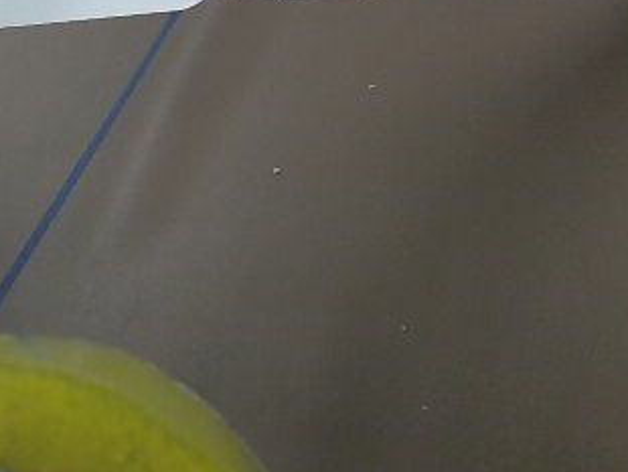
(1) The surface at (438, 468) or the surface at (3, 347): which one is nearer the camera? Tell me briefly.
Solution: The surface at (3, 347), I think.
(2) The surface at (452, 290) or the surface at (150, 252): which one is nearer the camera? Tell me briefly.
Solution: The surface at (452, 290), I think.
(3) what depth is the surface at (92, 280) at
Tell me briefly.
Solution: Around 55.7 cm.
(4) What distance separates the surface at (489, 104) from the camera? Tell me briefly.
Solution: 53.5 cm.
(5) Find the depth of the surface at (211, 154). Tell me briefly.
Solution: 59.2 cm from the camera.
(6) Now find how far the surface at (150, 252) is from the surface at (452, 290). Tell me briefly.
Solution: Somewhere around 18.8 cm.
